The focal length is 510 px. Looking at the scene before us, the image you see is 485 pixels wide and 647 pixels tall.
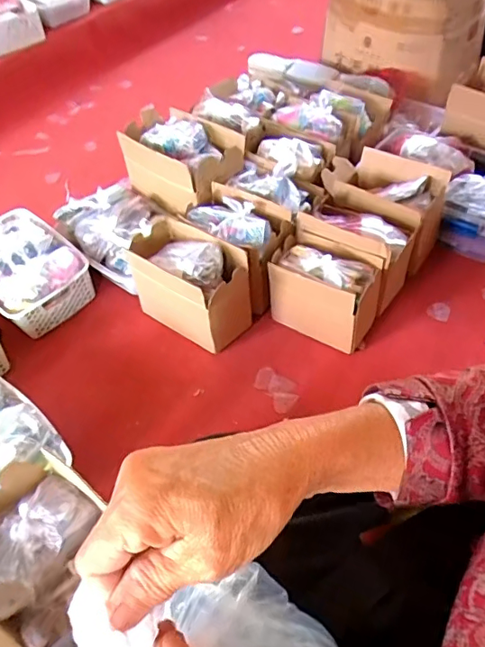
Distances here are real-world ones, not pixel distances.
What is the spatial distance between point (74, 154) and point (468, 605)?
1.683 metres

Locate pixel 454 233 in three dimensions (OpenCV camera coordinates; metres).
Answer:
(0.437, -0.185, 1.044)

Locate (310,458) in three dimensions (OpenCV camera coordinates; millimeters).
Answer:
(33, 66, 248)

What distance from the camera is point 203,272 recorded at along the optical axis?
0.884 meters

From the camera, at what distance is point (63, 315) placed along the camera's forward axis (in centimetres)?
106.1

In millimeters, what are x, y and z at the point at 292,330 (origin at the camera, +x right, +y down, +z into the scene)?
(100, 13, 1011)

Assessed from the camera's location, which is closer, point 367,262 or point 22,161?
point 367,262

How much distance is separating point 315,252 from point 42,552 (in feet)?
2.010

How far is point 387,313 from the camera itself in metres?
0.978

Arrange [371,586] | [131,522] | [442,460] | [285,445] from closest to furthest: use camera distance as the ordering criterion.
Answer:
[131,522] → [285,445] → [442,460] → [371,586]

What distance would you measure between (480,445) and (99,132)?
165.1 centimetres

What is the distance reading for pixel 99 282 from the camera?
1.096 metres

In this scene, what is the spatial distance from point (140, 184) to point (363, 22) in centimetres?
77.6

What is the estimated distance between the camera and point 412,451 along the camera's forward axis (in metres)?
0.271

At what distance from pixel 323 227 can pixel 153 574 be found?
0.766 meters

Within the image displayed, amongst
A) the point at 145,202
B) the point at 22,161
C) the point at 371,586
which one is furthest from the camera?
the point at 22,161

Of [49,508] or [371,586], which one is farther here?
[49,508]

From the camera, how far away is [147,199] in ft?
3.712

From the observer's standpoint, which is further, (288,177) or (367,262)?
(288,177)

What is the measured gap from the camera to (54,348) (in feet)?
3.503

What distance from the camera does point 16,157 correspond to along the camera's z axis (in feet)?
5.284

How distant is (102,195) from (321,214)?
0.511 metres

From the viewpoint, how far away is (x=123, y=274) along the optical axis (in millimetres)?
1044
